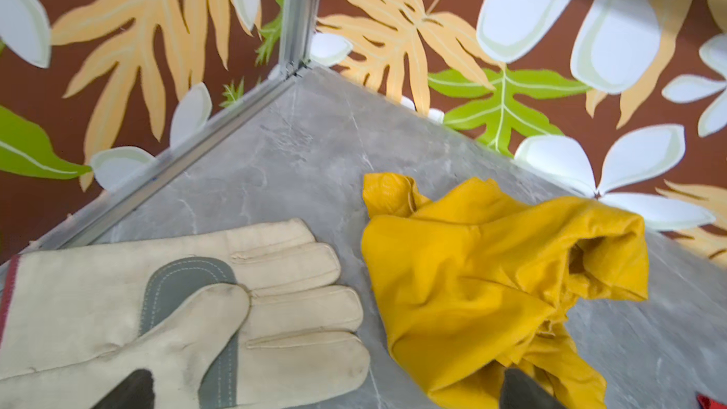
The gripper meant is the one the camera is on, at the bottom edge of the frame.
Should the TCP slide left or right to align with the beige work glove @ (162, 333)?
left
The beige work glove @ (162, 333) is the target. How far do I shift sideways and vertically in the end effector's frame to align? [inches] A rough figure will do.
4 left, then 4 down
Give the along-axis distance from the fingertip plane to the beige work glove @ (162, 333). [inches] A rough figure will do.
4
